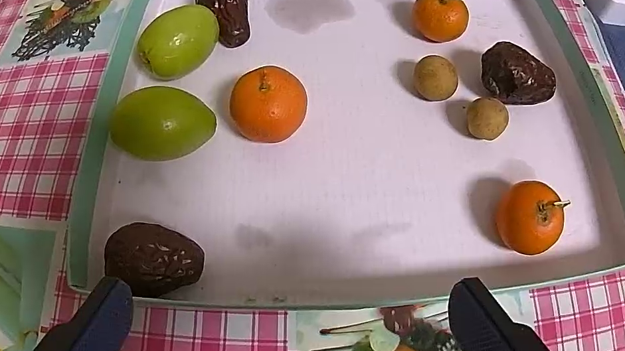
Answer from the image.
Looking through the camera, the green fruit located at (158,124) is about 19.0 centimetres away.
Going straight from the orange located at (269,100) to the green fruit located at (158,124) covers 5.5 centimetres.
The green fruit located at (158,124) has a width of 3.7 centimetres.
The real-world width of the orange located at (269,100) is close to 3.7 centimetres.
